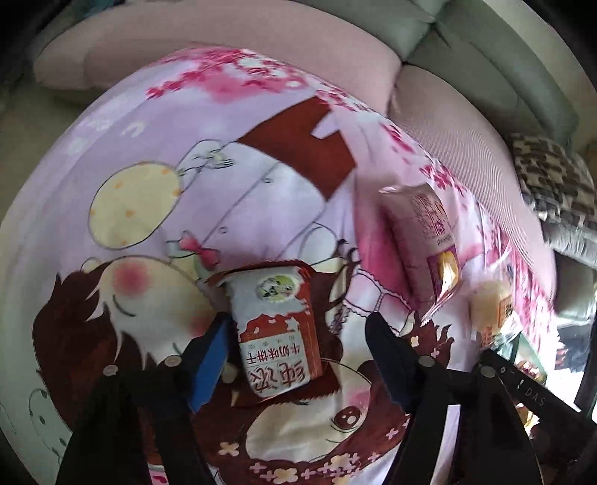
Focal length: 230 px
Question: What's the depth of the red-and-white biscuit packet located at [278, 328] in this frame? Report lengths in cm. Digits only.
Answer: 10.3

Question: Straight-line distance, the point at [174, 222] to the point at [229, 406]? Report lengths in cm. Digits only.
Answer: 10.7

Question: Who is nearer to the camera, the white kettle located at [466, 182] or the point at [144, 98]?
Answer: Not in frame

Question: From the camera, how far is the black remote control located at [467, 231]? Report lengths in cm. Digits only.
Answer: Not in frame

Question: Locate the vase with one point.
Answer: Not visible

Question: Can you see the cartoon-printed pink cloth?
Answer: Yes

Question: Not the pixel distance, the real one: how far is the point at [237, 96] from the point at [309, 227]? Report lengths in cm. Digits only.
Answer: 13.4

